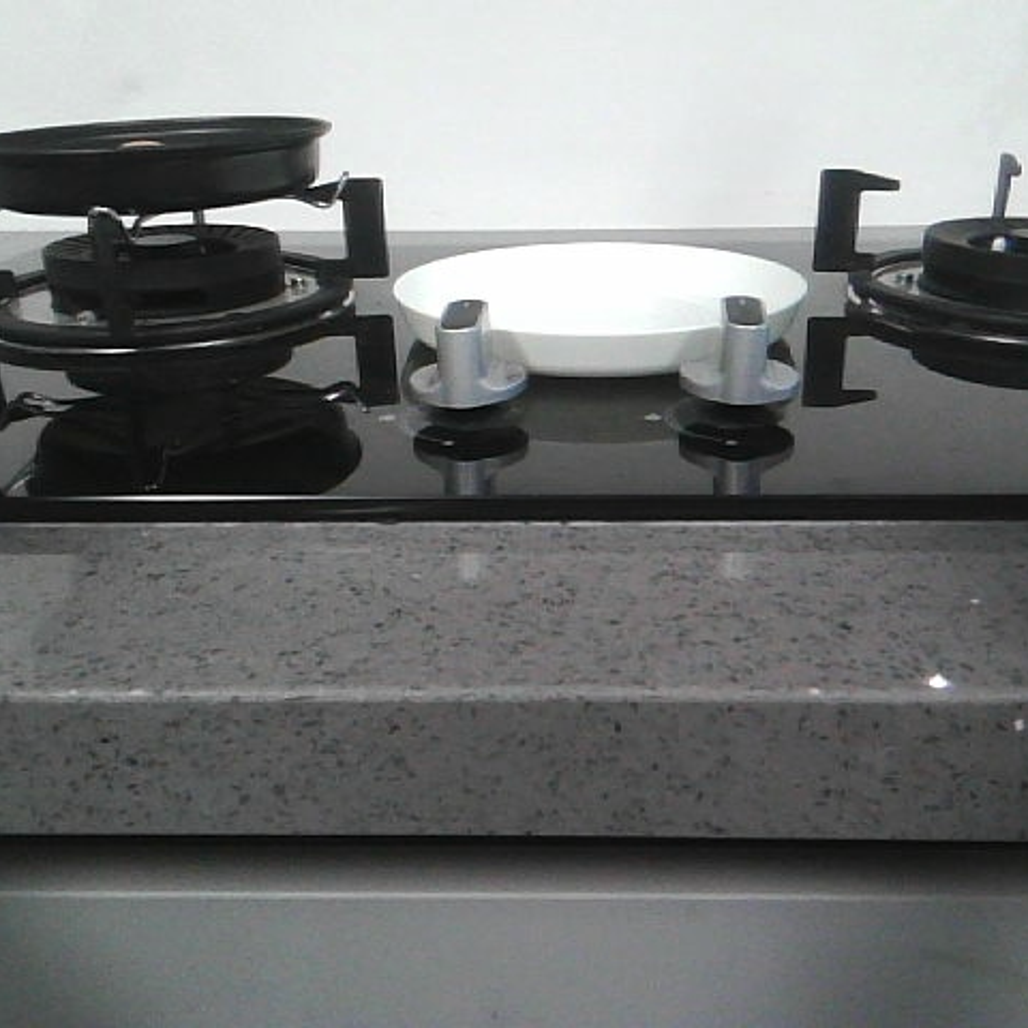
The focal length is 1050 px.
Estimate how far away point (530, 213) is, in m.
0.784
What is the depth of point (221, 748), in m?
0.239
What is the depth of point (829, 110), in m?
0.753
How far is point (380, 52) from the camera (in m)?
0.747
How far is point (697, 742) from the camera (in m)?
0.236
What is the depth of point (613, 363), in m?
0.397
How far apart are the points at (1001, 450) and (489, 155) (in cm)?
46.3
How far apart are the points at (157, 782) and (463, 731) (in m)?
0.073
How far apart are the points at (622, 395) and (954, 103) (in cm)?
49.4
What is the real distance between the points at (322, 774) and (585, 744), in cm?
6.1
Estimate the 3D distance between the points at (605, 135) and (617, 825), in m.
0.622
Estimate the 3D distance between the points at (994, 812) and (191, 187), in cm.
38.3
